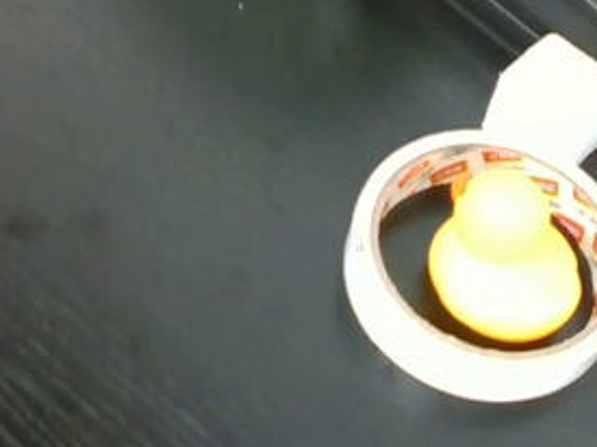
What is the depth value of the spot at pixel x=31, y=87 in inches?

It's about 18 in away.

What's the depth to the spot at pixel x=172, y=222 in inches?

About 17 in from the camera.

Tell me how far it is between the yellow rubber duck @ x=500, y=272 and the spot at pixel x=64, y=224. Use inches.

5 in or so.

